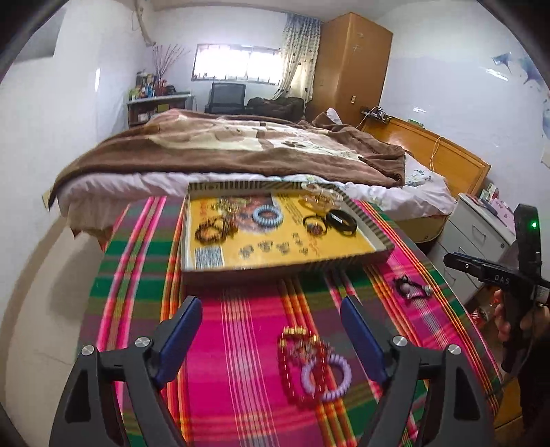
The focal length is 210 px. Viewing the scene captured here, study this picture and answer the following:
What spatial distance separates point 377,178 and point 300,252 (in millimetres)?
821

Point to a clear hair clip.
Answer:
[318,196]

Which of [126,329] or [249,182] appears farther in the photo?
[249,182]

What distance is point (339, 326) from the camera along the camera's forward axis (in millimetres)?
227

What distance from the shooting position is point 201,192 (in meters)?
0.392

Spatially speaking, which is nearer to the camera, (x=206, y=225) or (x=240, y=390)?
(x=240, y=390)

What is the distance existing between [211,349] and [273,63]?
3028mm

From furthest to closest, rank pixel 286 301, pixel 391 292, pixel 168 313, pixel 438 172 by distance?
pixel 438 172
pixel 391 292
pixel 286 301
pixel 168 313

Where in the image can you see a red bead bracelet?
(292,364)

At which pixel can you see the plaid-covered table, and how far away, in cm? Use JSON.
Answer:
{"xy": [241, 395], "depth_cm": 15.2}

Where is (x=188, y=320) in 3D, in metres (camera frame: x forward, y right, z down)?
(0.093, -0.041, 0.039)

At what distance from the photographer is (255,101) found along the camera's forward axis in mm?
2045

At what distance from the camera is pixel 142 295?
0.212 m

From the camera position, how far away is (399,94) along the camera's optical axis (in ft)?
4.760

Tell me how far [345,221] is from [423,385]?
325 mm

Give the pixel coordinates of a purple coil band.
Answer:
[327,377]

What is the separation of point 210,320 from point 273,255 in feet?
0.428

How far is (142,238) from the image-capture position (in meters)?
0.287

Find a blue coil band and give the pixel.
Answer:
(267, 215)

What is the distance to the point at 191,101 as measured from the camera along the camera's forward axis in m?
2.018

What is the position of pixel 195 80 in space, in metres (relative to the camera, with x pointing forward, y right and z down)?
(1.946, -0.963, -2.004)

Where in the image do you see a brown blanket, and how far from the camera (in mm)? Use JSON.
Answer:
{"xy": [223, 144], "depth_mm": 857}

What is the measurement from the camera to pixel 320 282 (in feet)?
0.917
